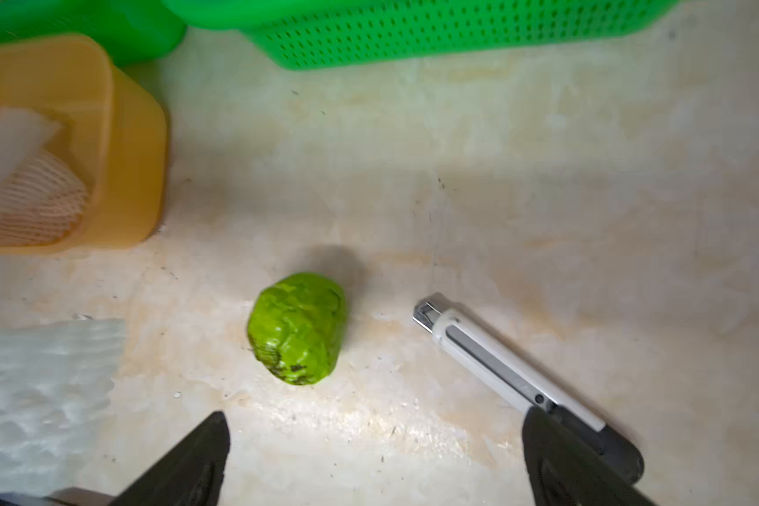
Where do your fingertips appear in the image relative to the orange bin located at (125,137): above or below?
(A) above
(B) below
B
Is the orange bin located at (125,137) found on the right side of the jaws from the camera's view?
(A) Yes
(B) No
B
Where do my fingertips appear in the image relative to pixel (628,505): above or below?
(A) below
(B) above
B
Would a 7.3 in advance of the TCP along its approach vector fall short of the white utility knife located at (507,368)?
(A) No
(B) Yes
A
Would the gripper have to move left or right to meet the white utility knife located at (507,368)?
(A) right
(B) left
A
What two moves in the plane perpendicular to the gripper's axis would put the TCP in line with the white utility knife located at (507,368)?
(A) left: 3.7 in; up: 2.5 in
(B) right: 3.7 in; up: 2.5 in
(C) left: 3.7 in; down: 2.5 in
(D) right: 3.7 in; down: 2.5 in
D
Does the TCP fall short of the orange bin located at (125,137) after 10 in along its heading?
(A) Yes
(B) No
B
